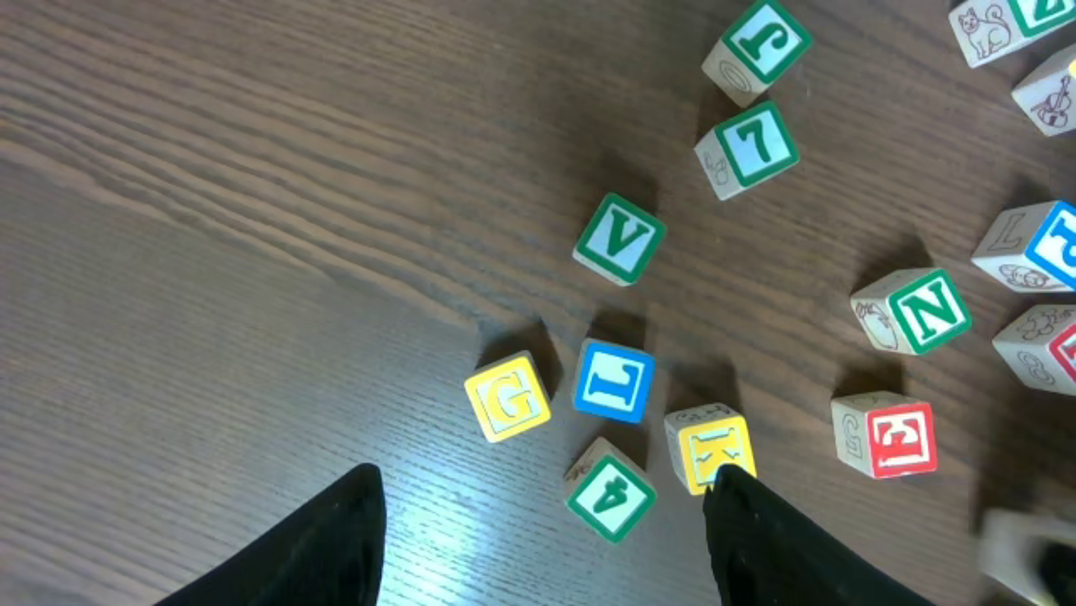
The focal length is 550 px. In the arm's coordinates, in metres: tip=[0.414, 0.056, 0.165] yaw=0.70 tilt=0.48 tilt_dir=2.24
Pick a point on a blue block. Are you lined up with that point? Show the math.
Blue block: pixel (614, 379)
Where the gripper would land: (534, 390)
Offset right in the image ≈ 0.034 m
Offset up in the image ≈ 0.005 m
Image right, in the arm's axes = (cos(yaw), sin(yaw)) = (cos(0.70), sin(0.70)) = (0.765, 0.644)
Image up, in the arm's axes = (-sin(yaw), cos(yaw)) = (-0.644, 0.765)
Move = offset right × image right + offset up × image up = 0.034 × (0.765, 0.644) + 0.005 × (-0.644, 0.765) = (0.023, 0.026) m
New position = tip + move = (0.414, 0.056) + (0.023, 0.026) = (0.437, 0.082) m
Length of the move = √(0.023² + 0.026²) = 0.035 m
Lined up (within 0.02 m)? 0.035 ≥ 0.02, so no
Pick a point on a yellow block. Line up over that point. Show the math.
Yellow block: pixel (506, 393)
Where the gripper would land: (534, 390)
Offset right in the image ≈ -0.012 m
Offset up in the image ≈ -0.002 m
Image right, in the arm's axes = (cos(yaw), sin(yaw)) = (cos(0.70), sin(0.70)) = (0.765, 0.644)
Image up, in the arm's axes = (-sin(yaw), cos(yaw)) = (-0.644, 0.765)
Move = offset right × image right + offset up × image up = -0.012 × (0.765, 0.644) + (-0.002) × (-0.644, 0.765) = (-0.008, -0.009) m
New position = tip + move = (0.414, 0.056) + (-0.008, -0.009) = (0.406, 0.047) m
Length of the move = √((-0.008)² + (-0.009)²) = 0.012 m
Lined up before the move (within 0.02 m)? 0.012 < 0.02, so yes
